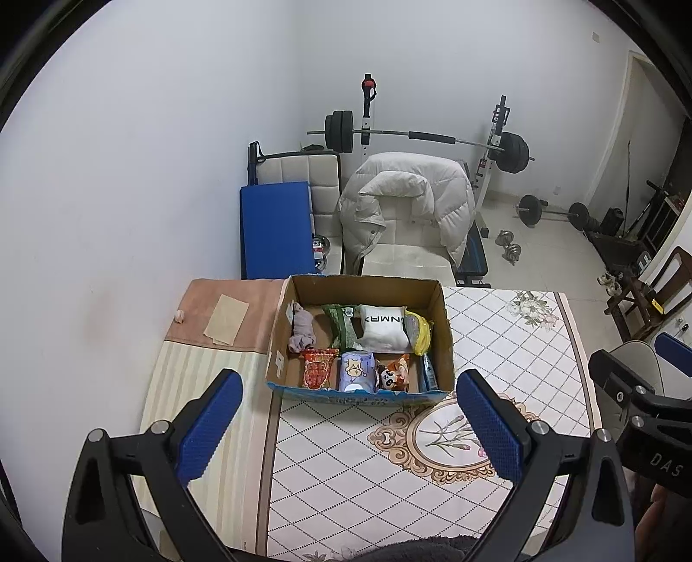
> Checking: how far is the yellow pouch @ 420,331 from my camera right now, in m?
Roughly 0.523 metres from the viewpoint.
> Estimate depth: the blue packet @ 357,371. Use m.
It's about 0.516 metres away.
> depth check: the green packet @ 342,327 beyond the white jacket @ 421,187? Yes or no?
No
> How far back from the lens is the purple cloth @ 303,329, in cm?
That's 55.4 centimetres.
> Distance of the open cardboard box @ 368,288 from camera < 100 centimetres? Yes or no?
Yes
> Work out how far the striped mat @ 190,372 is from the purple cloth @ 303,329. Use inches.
About 12.0 inches apart.
